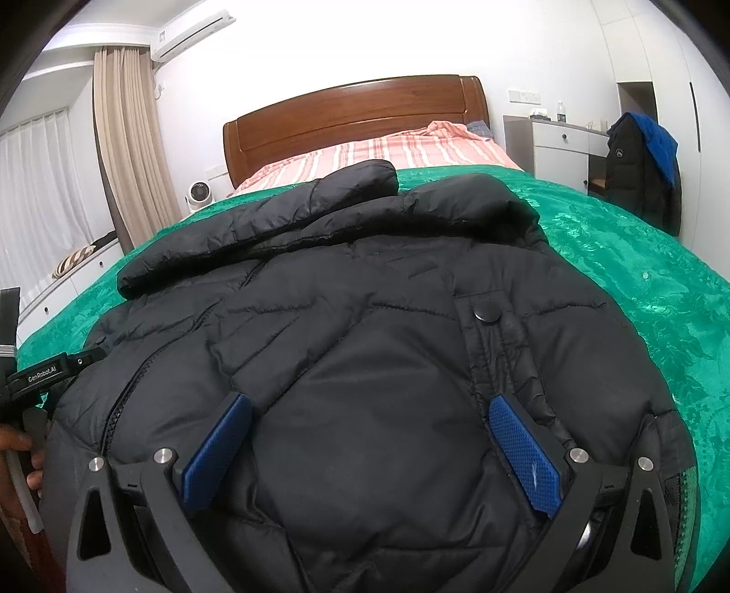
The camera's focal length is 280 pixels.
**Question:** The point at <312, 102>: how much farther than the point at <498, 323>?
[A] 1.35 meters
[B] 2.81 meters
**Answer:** [A] 1.35 meters

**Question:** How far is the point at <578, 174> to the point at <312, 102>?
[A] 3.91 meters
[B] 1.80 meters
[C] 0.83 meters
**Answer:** [B] 1.80 meters

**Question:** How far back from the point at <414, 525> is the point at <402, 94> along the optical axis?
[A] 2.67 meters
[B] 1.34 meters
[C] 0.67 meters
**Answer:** [B] 1.34 meters

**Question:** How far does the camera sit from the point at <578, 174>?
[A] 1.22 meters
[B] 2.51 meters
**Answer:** [A] 1.22 meters

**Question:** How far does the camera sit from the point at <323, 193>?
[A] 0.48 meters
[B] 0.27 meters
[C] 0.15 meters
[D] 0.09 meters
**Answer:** [B] 0.27 meters

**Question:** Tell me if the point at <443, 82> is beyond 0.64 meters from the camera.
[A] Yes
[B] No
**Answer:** [A] Yes

